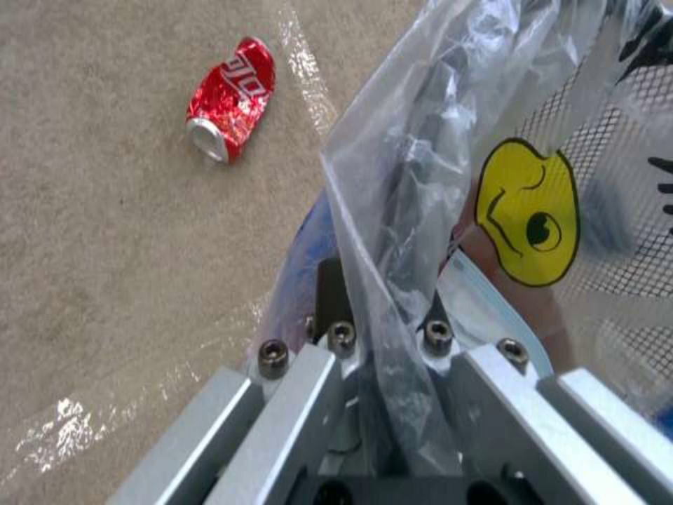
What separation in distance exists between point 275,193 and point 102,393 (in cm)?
25.0

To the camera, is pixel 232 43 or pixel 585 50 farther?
pixel 232 43

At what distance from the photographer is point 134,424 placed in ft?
1.108

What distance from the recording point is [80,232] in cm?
36.8

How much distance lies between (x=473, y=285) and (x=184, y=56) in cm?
43.8

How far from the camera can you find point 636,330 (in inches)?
7.14

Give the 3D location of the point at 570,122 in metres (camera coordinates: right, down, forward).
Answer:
(0.112, -0.045, 0.160)

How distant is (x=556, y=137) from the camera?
0.167 metres

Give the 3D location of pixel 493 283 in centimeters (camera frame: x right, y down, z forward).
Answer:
(10.4, 1.6, 22.4)

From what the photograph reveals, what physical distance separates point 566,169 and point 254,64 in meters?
0.381

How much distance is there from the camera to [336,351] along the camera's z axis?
0.094 metres

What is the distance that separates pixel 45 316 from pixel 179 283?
0.409 ft

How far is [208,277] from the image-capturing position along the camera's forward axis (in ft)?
1.303

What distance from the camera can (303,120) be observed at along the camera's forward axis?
19.48 inches

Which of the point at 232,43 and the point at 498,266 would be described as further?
the point at 232,43

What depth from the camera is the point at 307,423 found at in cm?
7.1

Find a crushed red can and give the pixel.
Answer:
[231, 99]

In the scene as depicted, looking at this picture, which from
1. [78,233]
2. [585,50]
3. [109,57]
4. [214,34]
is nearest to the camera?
[585,50]
